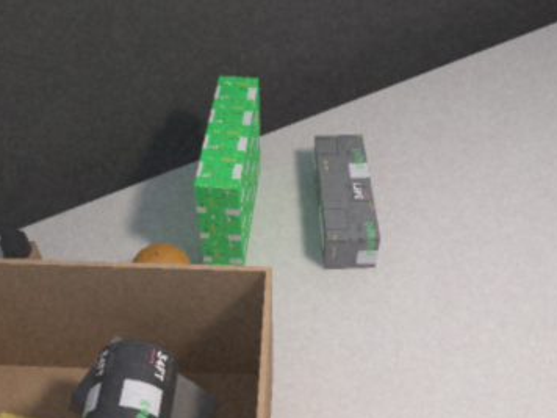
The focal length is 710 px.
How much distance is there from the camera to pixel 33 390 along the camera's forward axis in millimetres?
870

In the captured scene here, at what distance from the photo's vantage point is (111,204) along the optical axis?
1090 mm

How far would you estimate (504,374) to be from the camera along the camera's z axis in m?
0.89

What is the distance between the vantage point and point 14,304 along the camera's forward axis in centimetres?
79.0

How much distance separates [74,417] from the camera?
0.85m

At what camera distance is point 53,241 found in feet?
3.41

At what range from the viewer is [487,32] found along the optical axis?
1464 mm

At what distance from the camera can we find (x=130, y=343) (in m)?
0.68

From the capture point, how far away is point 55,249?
1.03 m
